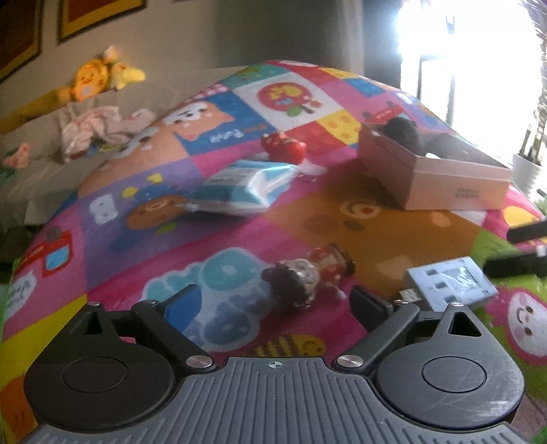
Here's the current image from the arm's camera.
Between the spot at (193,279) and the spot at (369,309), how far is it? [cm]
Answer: 13.9 cm.
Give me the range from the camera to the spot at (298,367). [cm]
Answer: 6.1 cm.
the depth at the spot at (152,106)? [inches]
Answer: 42.1 in.
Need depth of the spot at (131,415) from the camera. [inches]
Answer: 1.5 in.
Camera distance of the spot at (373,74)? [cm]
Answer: 105.0 cm.
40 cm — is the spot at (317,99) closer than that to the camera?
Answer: No.
